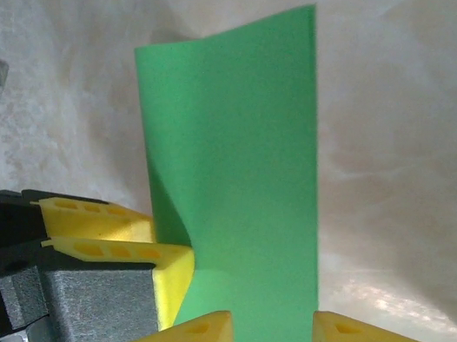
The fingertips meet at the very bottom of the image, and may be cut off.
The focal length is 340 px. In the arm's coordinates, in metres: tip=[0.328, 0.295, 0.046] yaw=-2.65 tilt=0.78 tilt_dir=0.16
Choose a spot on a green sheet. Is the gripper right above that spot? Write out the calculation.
Green sheet: pixel (228, 99)
Where the gripper would land: (342, 284)
Offset right in the picture: about -0.055 m
Offset up in the picture: about 0.063 m
Picture right, in the arm's axes = (cos(yaw), sin(yaw)) = (cos(-2.65), sin(-2.65)) = (-0.882, -0.472)
Picture up, in the arm's axes = (-sin(yaw), cos(yaw)) = (0.472, -0.882)
Move = offset right * picture right + offset up * picture up = -0.055 * (-0.882, -0.472) + 0.063 * (0.472, -0.882) = (0.078, -0.030) m
Goal = tip + move = (0.328, 0.295) + (0.078, -0.030) = (0.406, 0.265) m
Distance to move = sqrt(0.078^2 + (-0.030)^2) = 0.084 m
Lined up (within 0.02 m)? 0.084 >= 0.02, so no
